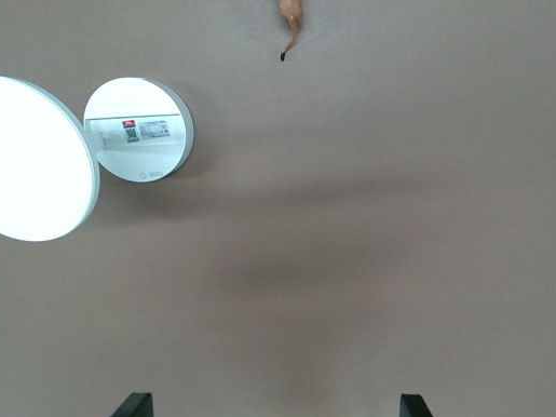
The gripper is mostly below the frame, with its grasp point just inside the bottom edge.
What is the two-direction offset between the gripper axis and the white stand at pixel (64, 164) in m? Format: JSON Use signs: + is right and up.
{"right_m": -0.158, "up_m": 0.107}
camera view, up or down, to get the fingers pointed at the lion at pixel (293, 10)
Format: JSON
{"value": "up"}
Would the gripper still be short of the lion at pixel (293, 10) after advancing 0.1m in the direction it points? Format: JSON
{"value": true}
What's the forward offset of the white stand at pixel (64, 164) from the fingertips along the tool axis in m? Format: JSON
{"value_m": 0.136}
